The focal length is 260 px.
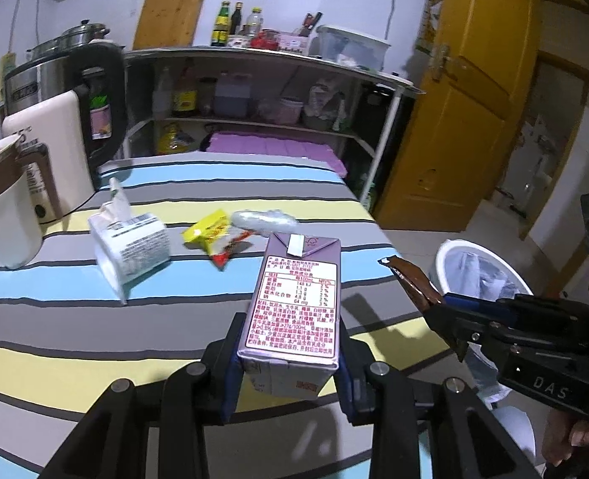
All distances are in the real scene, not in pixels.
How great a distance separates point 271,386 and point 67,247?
0.27 metres

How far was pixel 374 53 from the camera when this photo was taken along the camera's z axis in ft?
2.95

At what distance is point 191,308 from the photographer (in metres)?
0.20

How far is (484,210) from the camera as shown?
6.767 ft

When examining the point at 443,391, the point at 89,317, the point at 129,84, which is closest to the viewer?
the point at 443,391

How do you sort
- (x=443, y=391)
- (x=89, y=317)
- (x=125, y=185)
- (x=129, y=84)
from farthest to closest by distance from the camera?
(x=129, y=84) → (x=125, y=185) → (x=89, y=317) → (x=443, y=391)

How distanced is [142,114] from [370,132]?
1054mm

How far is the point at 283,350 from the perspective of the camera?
8.5cm

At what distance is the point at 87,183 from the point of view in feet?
0.89

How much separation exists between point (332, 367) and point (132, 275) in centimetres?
17.9

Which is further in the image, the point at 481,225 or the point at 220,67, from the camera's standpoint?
the point at 481,225

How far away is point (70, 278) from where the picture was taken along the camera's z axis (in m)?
0.18

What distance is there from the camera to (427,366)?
19.1cm

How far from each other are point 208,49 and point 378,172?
90.9 centimetres

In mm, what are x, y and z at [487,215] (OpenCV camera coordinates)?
(1861, -255, 1976)

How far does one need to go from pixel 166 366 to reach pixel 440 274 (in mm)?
311

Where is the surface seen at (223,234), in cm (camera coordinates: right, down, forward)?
(-6.6, -0.5, 23.6)

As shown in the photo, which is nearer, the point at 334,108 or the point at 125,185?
the point at 125,185

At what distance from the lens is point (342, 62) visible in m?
0.81

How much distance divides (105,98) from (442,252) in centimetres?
108.9

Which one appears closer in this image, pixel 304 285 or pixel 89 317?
pixel 304 285

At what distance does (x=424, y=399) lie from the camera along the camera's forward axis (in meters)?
0.06

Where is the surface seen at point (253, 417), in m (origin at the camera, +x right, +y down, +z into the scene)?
(-0.027, 0.118, 0.140)
